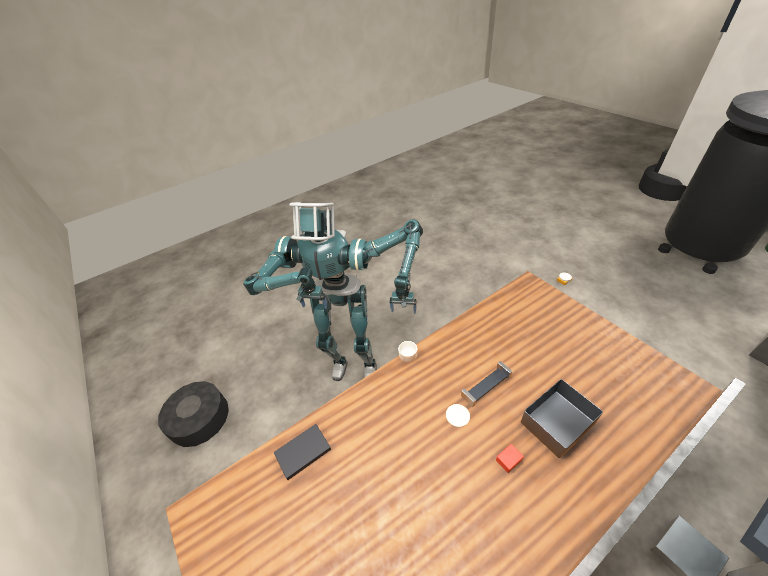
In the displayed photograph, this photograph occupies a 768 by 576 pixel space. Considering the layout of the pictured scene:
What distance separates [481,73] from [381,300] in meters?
6.772

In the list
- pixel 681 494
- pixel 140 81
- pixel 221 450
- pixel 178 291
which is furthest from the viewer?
pixel 140 81

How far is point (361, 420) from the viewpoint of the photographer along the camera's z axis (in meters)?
1.769

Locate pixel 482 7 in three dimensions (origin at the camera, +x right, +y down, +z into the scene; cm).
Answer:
(187.9, -535.0, 704.1)

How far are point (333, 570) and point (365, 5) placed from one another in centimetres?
704.4

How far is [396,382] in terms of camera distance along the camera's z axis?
6.236 ft

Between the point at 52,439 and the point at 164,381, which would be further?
the point at 164,381

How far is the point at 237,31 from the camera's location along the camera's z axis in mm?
5014

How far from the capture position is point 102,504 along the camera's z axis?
94.54 inches

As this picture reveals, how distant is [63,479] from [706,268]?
17.026 feet

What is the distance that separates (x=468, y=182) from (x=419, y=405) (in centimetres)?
383.7

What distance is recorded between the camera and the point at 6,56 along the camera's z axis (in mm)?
3952

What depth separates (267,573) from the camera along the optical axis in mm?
1371

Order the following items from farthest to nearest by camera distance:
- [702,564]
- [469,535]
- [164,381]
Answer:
[164,381] → [702,564] → [469,535]

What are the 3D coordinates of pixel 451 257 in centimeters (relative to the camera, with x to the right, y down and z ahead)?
(70.8, -32.0, 387.2)

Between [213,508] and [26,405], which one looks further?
[26,405]

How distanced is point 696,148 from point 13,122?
24.807 ft

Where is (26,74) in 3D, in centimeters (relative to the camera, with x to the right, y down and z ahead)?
(-397.6, -237.4, 410.5)

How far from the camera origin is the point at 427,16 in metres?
6.491

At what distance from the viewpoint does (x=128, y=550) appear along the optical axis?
220.3cm

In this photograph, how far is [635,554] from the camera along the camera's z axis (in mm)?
1993

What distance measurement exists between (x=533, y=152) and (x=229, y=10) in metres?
4.563
